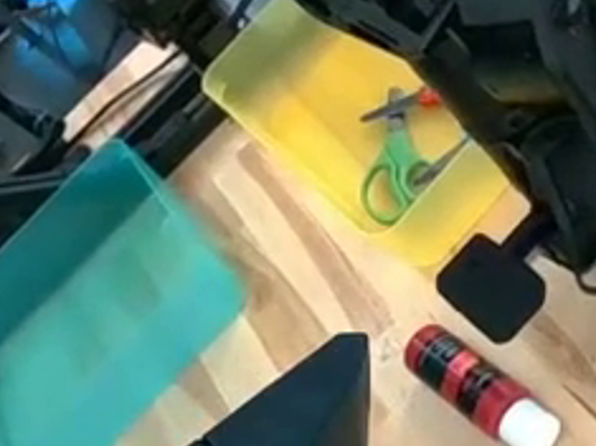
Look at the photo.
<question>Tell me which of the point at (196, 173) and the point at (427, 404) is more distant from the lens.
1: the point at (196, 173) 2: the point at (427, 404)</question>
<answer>1: the point at (196, 173)</answer>
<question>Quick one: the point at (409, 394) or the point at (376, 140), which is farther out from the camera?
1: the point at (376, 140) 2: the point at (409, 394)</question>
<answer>1: the point at (376, 140)</answer>
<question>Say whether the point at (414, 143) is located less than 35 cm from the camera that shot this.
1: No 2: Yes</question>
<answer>1: No</answer>
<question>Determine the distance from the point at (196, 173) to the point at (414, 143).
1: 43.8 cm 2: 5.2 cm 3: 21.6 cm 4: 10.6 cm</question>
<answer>3: 21.6 cm</answer>
